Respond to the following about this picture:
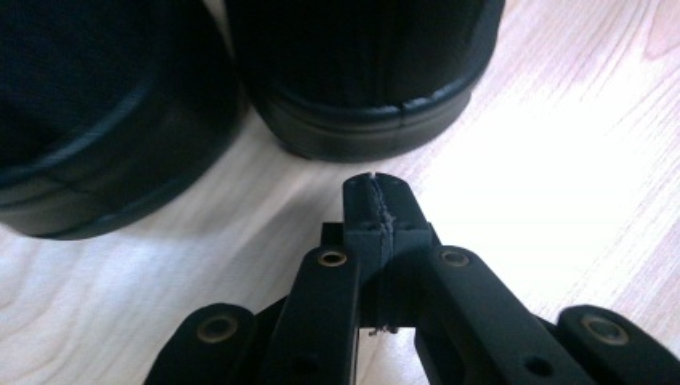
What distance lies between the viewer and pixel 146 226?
128mm

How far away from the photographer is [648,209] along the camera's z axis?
0.429 feet

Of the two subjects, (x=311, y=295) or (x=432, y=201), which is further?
(x=432, y=201)

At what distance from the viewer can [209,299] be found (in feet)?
0.411

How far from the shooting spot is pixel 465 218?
0.129m

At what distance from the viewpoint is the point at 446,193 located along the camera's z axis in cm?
13.0

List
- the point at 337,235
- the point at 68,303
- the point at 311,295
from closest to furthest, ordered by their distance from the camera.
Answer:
1. the point at 311,295
2. the point at 337,235
3. the point at 68,303

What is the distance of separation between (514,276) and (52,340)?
168 mm

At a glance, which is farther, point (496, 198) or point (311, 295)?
point (496, 198)

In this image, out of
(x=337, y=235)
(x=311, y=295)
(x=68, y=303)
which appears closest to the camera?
(x=311, y=295)

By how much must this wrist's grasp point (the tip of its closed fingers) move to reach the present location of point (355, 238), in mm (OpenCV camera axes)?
(-6, 3, -35)

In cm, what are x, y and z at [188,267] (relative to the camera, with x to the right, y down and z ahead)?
(-5.5, 2.7, 12.7)

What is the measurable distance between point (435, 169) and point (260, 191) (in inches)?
2.60

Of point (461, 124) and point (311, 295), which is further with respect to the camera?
point (461, 124)

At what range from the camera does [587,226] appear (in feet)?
0.425

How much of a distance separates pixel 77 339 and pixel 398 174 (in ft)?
0.427

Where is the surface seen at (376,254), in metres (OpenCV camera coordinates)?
(0.008, 0.014, 0.080)

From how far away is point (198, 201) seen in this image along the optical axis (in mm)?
129

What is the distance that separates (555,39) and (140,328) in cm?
19.2

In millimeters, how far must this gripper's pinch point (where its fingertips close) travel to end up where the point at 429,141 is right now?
38

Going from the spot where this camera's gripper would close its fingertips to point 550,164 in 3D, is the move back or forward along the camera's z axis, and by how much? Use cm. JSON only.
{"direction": "forward", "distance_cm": 1.8}

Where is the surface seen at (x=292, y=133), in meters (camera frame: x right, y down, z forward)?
(-0.015, -0.019, 0.113)

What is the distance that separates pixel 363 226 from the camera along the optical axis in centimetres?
8.0

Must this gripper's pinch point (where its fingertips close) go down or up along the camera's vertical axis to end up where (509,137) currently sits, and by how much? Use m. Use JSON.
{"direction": "up", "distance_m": 0.029}

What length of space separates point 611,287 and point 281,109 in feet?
0.440

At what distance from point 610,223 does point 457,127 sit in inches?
2.66

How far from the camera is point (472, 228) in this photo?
5.08 inches
